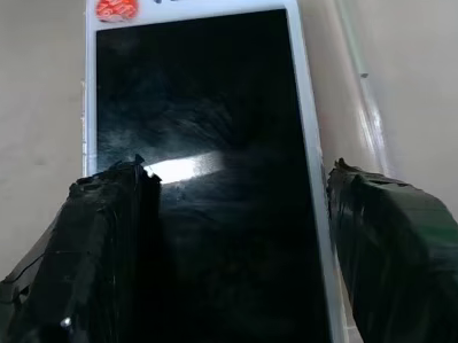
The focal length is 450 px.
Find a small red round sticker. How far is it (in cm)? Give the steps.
Pixel: (116, 6)
Edges: (95, 5), (138, 5)
Apparent size = 138 - 95 = 43 px
Real size: about 1.2 cm
Distance from the camera = focal length * real size / apparent size = 450 * 1.2 / 43 = 12.6 cm
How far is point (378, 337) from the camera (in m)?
0.074
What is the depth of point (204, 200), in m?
0.102
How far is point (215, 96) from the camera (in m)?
0.110
